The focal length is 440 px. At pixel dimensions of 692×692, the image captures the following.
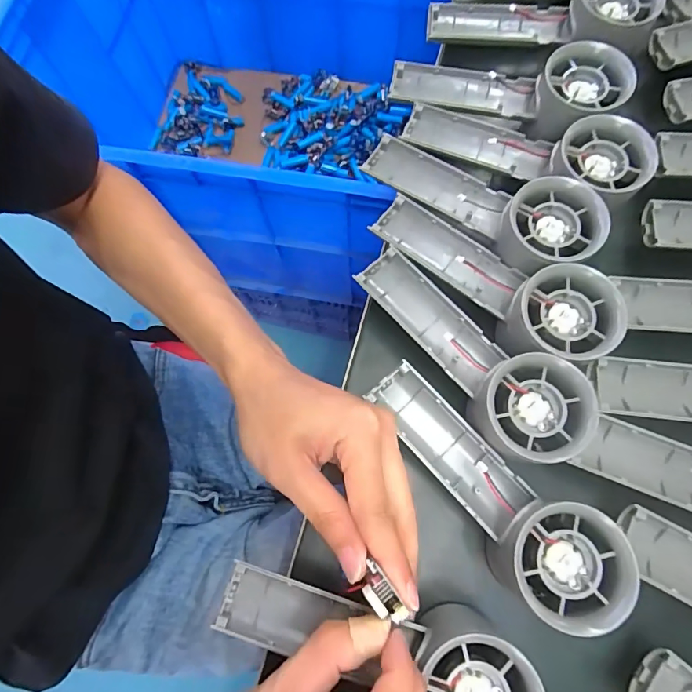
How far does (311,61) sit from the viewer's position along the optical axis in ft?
2.682

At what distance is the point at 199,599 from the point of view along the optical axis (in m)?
0.372

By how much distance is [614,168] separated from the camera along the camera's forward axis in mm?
283

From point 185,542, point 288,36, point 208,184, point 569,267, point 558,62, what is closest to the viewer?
point 569,267

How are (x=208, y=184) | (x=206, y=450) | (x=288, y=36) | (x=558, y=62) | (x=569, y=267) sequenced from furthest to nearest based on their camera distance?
(x=288, y=36), (x=208, y=184), (x=206, y=450), (x=558, y=62), (x=569, y=267)

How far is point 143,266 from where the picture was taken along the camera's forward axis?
309 millimetres

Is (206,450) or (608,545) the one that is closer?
(608,545)

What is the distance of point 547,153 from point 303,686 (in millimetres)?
336

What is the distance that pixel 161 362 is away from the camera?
453 millimetres

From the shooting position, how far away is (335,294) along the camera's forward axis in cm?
73.5

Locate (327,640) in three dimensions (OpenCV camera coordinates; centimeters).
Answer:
(-0.8, 12.9, 19.4)

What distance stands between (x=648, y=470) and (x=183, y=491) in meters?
0.349

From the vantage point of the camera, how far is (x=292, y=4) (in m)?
0.723

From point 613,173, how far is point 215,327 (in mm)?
272

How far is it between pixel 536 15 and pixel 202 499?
48.4 cm

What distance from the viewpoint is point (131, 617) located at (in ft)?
1.213

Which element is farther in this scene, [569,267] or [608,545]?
[569,267]

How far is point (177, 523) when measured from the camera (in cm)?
39.1

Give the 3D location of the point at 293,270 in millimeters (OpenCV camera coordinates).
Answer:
(-83, -118, 691)

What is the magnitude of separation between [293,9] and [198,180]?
44.9 centimetres

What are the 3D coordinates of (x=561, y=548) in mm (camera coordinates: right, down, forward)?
(109, 102, 224)

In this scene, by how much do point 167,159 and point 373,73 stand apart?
1.725ft

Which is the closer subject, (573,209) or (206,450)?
(573,209)
